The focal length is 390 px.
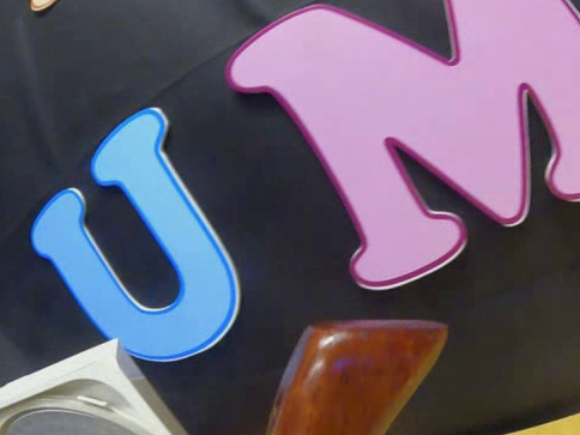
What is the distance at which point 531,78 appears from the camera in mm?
276

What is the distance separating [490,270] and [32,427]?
45.3 centimetres

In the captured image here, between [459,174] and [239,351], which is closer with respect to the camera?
[459,174]

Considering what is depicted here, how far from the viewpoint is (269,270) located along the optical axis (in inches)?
15.89

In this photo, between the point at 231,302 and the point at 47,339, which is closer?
the point at 231,302

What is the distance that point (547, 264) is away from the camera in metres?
0.326

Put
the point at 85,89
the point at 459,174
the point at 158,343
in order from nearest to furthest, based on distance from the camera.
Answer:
the point at 459,174
the point at 85,89
the point at 158,343

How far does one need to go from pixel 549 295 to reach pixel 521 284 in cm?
3.9

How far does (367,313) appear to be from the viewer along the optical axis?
0.392 metres

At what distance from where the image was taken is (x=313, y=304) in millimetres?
403

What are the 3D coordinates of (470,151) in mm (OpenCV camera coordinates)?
(159, -71, 315)

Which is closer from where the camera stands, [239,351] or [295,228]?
[295,228]

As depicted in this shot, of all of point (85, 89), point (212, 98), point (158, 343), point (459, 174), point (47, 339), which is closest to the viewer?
point (459, 174)

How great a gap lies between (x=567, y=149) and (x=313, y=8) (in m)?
0.274

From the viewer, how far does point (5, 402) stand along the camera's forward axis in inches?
8.39

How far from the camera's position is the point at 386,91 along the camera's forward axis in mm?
322

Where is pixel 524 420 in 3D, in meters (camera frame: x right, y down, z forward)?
(0.331, 0.302, 0.393)

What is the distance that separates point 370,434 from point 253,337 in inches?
15.44

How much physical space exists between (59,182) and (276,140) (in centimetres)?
31.7

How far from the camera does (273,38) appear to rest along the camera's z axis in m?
0.338

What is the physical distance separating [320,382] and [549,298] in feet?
1.261

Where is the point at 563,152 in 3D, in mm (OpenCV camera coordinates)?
(248, -78, 287)

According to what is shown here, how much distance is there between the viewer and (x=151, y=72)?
38.5cm
